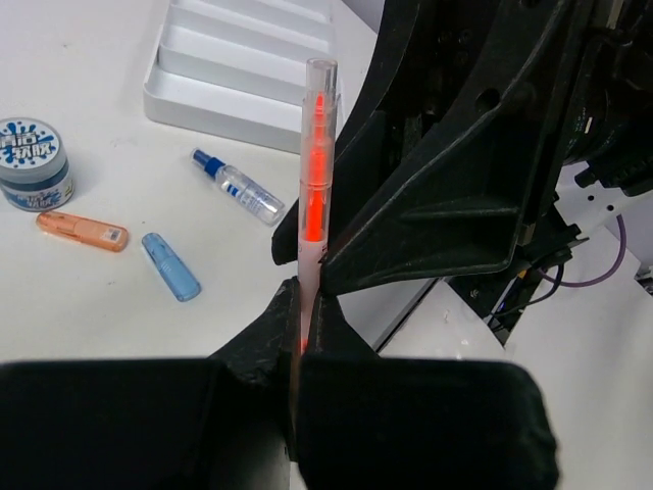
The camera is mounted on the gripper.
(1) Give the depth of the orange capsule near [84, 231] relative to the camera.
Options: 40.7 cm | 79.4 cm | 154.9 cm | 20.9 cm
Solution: 40.7 cm
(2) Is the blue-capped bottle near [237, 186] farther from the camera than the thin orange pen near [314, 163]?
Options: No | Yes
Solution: Yes
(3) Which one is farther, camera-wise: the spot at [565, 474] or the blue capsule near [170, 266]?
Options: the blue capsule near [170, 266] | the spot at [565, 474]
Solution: the spot at [565, 474]
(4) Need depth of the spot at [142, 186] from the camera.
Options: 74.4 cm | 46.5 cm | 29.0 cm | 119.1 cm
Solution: 46.5 cm
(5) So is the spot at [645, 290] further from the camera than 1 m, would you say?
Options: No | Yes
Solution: No
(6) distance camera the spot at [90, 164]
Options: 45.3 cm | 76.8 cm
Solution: 45.3 cm
